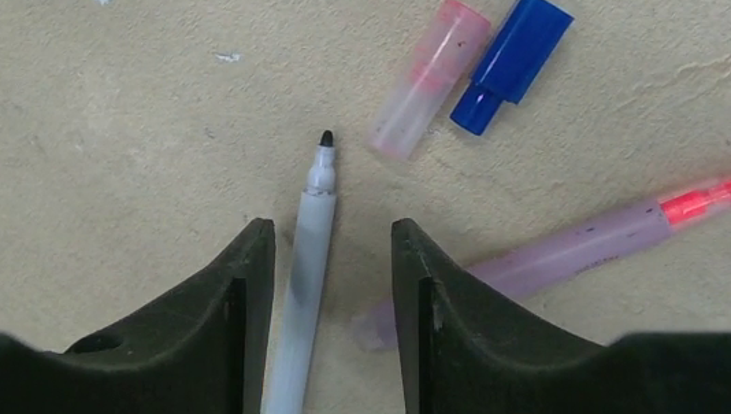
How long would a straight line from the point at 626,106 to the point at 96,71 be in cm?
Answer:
approximately 13.5 centimetres
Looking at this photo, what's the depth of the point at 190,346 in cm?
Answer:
approximately 7.3 centimetres
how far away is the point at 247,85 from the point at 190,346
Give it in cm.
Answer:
approximately 9.1 centimetres
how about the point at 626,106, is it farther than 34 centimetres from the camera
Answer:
no
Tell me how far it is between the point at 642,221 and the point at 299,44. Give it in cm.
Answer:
approximately 9.3 centimetres
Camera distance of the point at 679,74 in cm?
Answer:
approximately 14.1 centimetres
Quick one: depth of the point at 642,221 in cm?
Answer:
approximately 14.2 centimetres
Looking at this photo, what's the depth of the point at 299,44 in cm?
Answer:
approximately 14.6 centimetres
